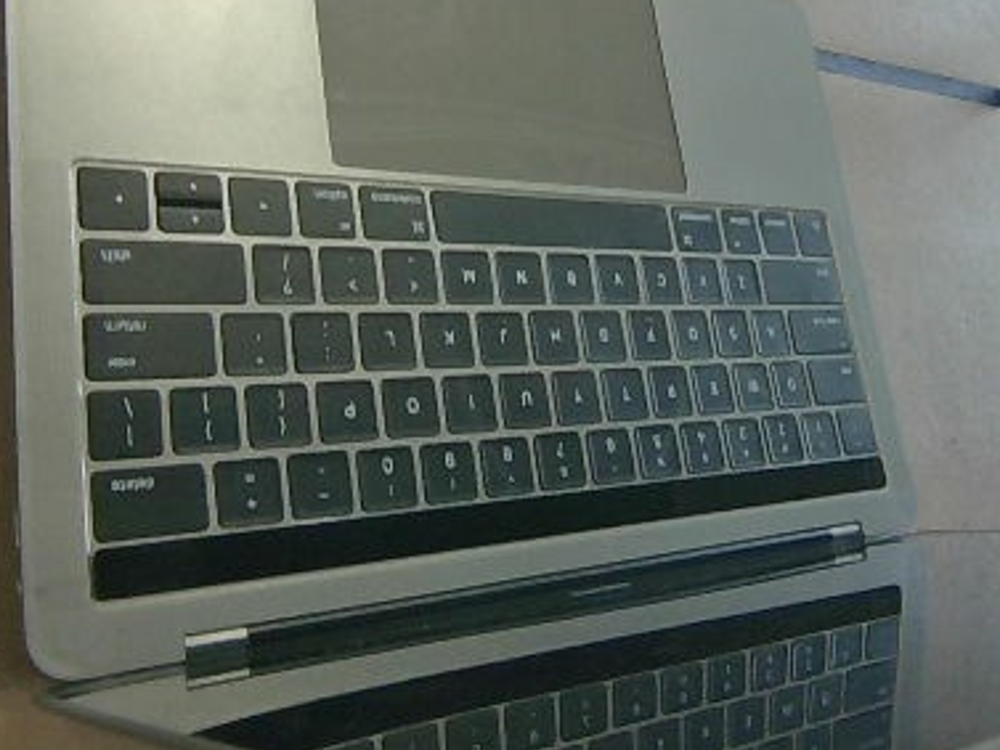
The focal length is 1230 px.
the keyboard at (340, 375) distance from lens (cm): 33.3
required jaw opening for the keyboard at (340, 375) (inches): 4.1
